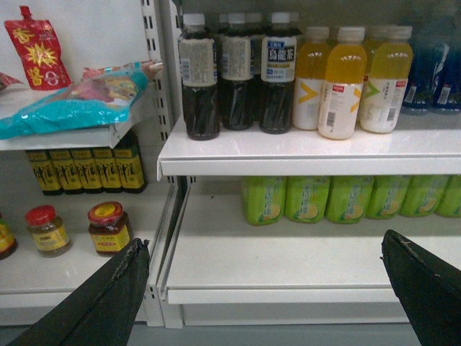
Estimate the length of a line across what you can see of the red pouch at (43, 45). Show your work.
Physical size ≈ 9.5 cm
Endpoints: (19, 56), (58, 40)
Size in pixels = √((58 - 19)² + (56 - 40)²) = 42 px
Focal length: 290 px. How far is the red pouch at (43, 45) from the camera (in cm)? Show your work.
Depth = focal length · physical size / size in pixels = 290 · 9.5 / 42 = 65.6 cm
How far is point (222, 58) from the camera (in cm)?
53.5
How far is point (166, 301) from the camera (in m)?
0.597
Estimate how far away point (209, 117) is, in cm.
53.2
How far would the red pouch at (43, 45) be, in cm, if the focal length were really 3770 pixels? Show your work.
Depth = focal length · physical size / size in pixels = 3770 · 9.5 / 42 = 852.7 cm
